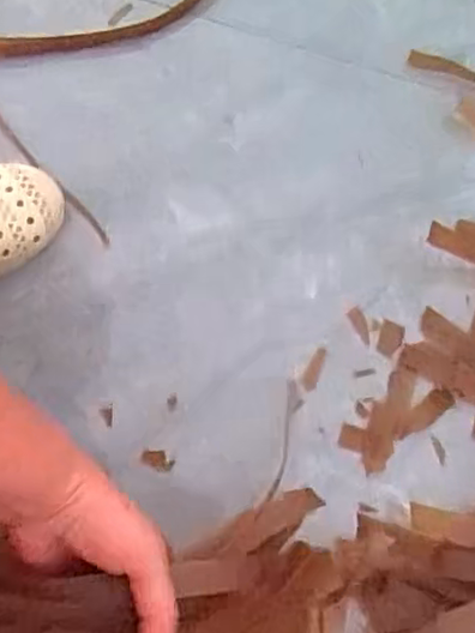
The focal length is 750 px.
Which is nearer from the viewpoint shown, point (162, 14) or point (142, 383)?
point (142, 383)

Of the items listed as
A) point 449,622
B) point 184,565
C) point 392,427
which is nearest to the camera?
point 184,565

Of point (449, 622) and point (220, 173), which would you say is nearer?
point (449, 622)

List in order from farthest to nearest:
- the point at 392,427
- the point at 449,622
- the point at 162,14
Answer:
the point at 162,14 → the point at 392,427 → the point at 449,622

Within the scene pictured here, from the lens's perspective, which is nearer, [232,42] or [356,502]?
[356,502]

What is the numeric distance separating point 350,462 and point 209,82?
325 millimetres

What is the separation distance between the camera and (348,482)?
1.779ft

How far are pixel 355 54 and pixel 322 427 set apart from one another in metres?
0.313

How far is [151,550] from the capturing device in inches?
16.07

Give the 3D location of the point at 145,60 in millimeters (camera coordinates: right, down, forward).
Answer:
(-79, -220, 621)

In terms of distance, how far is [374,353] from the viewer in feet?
1.861

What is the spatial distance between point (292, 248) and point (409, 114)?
0.516ft

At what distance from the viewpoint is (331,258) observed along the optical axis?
1.909 feet

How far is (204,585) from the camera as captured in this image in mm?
432

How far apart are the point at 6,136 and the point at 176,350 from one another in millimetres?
227

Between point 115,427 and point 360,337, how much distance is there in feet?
0.627

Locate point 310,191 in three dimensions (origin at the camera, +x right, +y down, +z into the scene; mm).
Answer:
(58, -101, 596)

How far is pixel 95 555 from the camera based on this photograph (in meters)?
0.409

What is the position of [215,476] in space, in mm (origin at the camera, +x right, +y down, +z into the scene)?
(-16, 110, 540)

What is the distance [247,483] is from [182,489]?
4.5 cm

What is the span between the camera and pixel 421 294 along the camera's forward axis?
22.86 inches

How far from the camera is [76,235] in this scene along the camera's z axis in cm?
56.9

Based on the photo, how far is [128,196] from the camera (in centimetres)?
58.7
